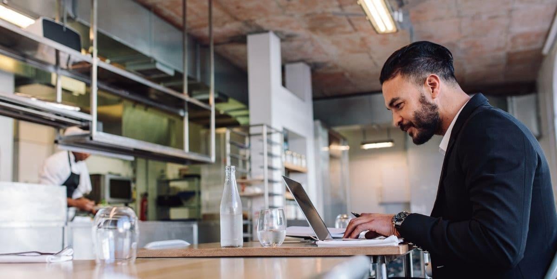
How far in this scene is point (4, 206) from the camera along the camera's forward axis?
3652 millimetres

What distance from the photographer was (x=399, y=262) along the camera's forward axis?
22.0 ft

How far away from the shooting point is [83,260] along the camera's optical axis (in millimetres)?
1422

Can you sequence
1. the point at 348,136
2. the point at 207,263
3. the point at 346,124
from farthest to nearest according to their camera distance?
1. the point at 348,136
2. the point at 346,124
3. the point at 207,263

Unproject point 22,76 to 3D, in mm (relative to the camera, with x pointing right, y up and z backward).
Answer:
(-2471, 603, -5473)

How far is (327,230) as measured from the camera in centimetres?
204

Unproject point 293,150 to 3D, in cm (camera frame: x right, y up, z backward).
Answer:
(21, -17, -824)

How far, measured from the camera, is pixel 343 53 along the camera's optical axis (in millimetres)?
7945

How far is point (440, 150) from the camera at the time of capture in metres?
1.92

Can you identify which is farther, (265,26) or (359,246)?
(265,26)

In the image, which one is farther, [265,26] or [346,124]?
[346,124]

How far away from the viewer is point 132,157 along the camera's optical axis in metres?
5.11

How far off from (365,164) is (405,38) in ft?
17.4

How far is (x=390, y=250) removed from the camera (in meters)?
1.48

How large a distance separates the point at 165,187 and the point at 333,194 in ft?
8.86

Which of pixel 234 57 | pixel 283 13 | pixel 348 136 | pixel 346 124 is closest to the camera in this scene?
pixel 283 13

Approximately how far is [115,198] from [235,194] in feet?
19.6

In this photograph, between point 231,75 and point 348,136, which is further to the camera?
point 348,136

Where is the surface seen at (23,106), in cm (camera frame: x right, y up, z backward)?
(-167, 21, -372)

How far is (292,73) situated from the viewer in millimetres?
8359

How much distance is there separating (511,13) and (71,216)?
5295mm

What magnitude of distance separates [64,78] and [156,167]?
256cm

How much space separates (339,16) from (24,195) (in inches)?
157
